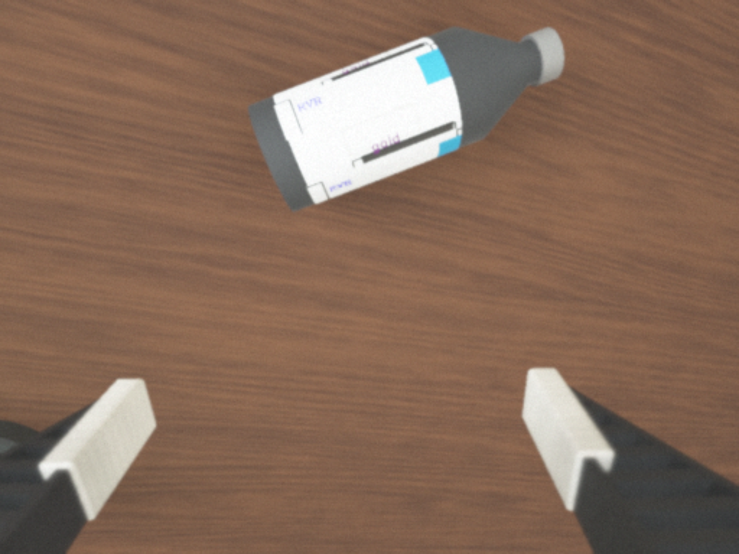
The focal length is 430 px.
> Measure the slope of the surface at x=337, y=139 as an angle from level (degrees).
8
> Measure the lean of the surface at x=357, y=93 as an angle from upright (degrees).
48
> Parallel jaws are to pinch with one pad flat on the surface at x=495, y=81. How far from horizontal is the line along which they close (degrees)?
60
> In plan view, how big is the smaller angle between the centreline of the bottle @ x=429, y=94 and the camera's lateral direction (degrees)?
19
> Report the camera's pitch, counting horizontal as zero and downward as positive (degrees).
61
